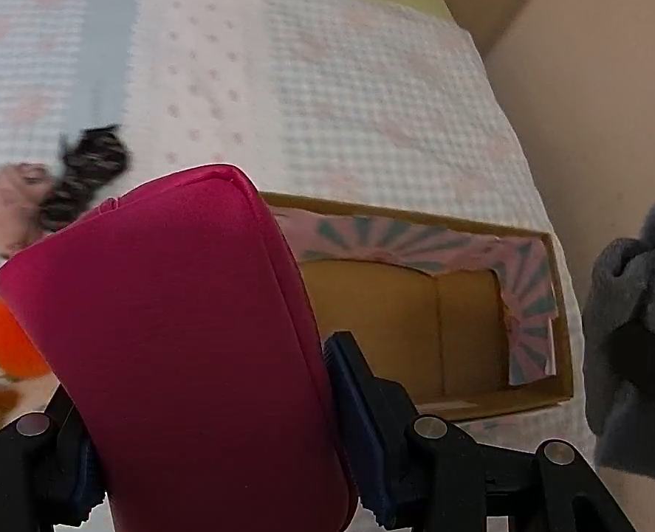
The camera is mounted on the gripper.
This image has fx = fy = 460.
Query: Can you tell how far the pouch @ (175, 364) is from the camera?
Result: 83 mm.
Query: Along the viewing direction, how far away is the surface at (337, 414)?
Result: 98 mm.
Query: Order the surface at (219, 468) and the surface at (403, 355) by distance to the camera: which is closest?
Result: The surface at (219, 468).
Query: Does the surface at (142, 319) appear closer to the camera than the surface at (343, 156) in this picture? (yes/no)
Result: Yes.
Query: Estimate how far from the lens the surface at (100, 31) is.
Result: 471 mm.
